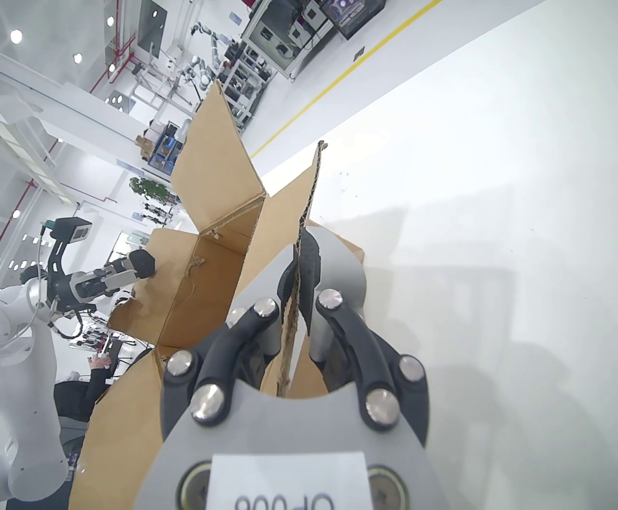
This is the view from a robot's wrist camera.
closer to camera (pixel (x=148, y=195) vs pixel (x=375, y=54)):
Pixel (x=375, y=54)
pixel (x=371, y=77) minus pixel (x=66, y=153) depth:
-3.65 m
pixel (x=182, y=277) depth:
0.43 m
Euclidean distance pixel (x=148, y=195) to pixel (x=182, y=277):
6.47 m
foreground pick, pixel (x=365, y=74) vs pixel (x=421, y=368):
Pixel (x=421, y=368)
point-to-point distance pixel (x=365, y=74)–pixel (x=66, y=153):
7.17 m
